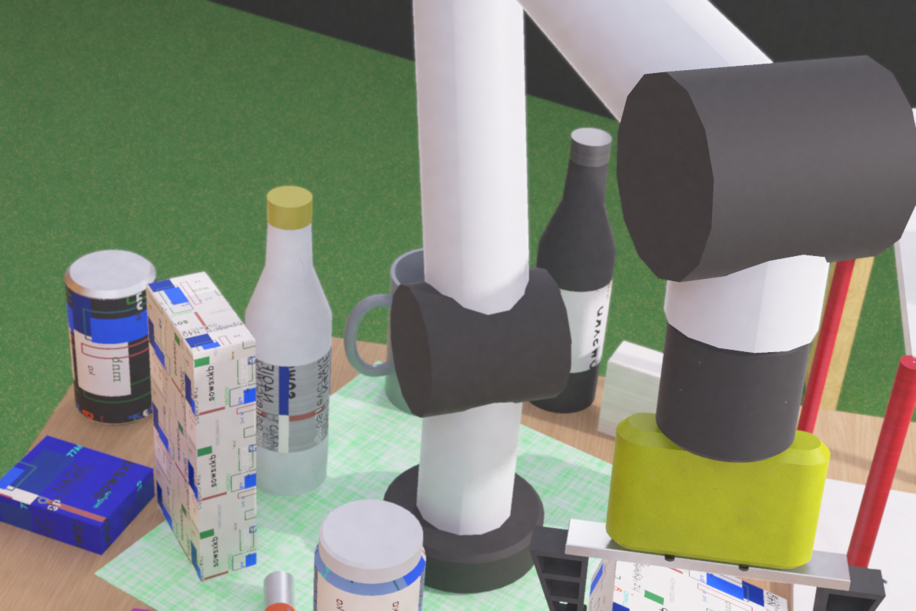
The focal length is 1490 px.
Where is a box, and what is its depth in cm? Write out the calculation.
Location: (204, 423)
Edges: (198, 273), (214, 578)
Apparent size = √((214 - 198)² + (578 - 273)²) = 305 px
True size ≈ 20.6 cm
Distance from the camera = focal length · true size / apparent size = 1490 · 20.6 / 305 = 100.6 cm
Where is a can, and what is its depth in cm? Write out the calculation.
Location: (110, 335)
Edges: (110, 250), (110, 425)
Apparent size = 425 - 250 = 175 px
True size ≈ 13.3 cm
Distance from the camera = focal length · true size / apparent size = 1490 · 13.3 / 175 = 113.2 cm
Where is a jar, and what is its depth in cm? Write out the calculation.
Location: (369, 559)
Edges: (314, 555), (425, 555)
Apparent size = 425 - 314 = 111 px
True size ≈ 6.5 cm
Distance from the camera = focal length · true size / apparent size = 1490 · 6.5 / 111 = 87.3 cm
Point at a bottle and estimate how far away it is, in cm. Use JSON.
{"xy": [581, 264], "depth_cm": 111.8}
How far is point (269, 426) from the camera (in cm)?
104.9
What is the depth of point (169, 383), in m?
0.96
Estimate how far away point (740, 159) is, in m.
0.57
